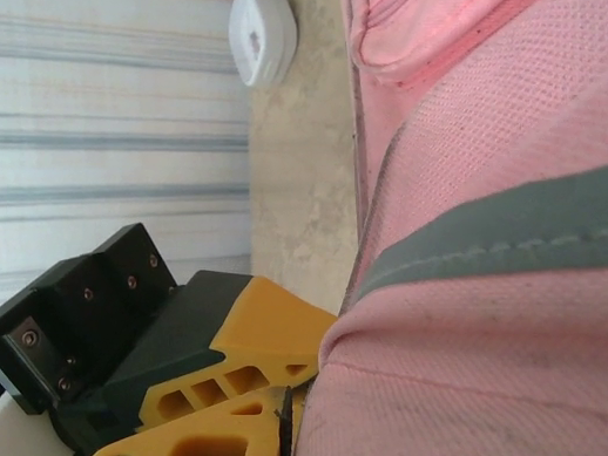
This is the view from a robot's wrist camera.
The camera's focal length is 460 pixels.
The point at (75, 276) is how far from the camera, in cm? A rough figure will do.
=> 16 cm, roughly.
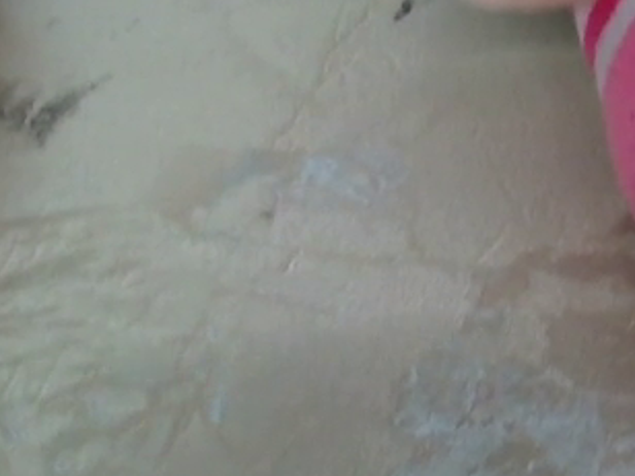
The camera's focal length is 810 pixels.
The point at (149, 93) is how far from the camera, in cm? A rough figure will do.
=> 21 cm, roughly.
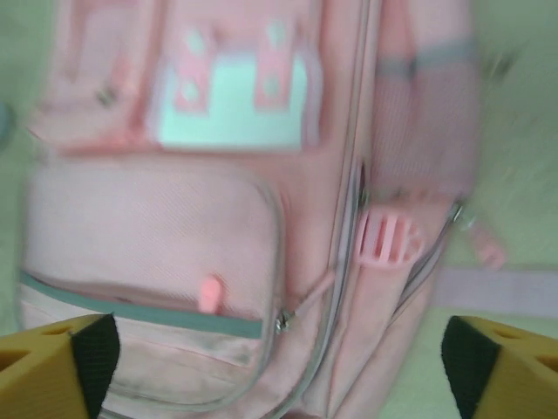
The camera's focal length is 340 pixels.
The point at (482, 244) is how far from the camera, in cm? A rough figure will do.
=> 21 cm, roughly.
